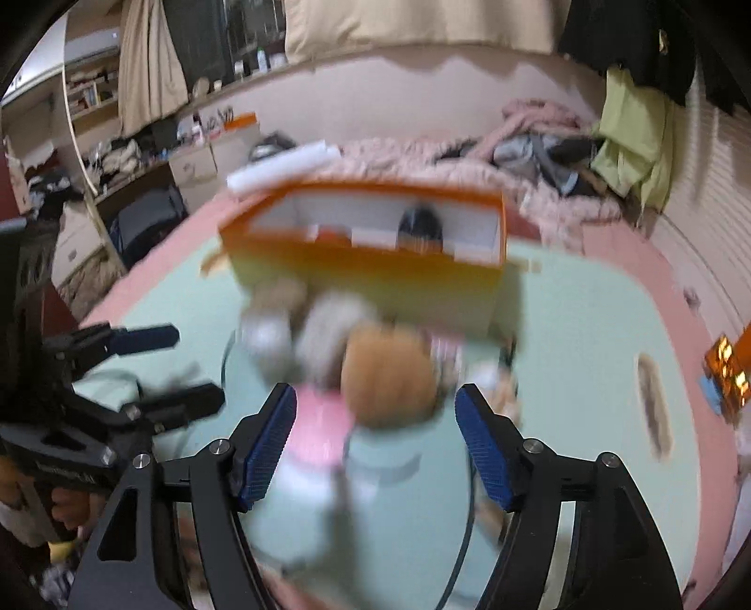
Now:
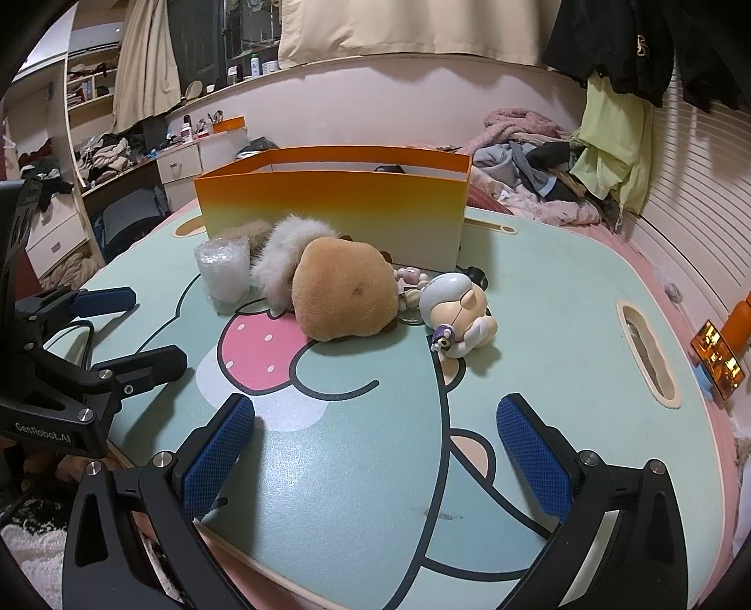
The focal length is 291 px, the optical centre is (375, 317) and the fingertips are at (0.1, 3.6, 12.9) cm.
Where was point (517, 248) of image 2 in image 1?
[545, 295]
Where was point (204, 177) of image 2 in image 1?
[232, 230]
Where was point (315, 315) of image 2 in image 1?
[364, 413]
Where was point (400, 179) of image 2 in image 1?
[438, 260]
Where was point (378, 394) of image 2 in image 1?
[418, 474]
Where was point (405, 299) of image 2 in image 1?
[442, 387]
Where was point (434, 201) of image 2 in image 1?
[471, 278]
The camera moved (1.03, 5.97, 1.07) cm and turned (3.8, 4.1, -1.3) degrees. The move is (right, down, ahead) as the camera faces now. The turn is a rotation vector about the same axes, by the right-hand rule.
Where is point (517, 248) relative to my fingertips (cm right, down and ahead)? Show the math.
Same point in image 1: (545, 295)
Lens distortion: too large to triangulate
Depth by eye ≈ 23.0 cm
Right of the camera ≈ 12.5 cm
Down from the camera ≈ -6.1 cm
From the fingertips = (right, down, depth) − fingertips = (12.5, -6.1, 23.0) − (0.1, 3.6, 12.9) = (12.4, -9.7, 10.1) cm
Between the fingers? no
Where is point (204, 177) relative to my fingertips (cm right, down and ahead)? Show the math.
Same point in image 1: (232, 230)
Lens distortion: too large to triangulate
Depth by eye ≈ 20.2 cm
Right of the camera ≈ -15.0 cm
Down from the camera ≈ -12.4 cm
From the fingertips = (right, down, depth) − fingertips = (-15.0, -12.4, 20.2) − (0.1, 3.6, 12.9) = (-15.1, -16.0, 7.3) cm
Between the fingers? no
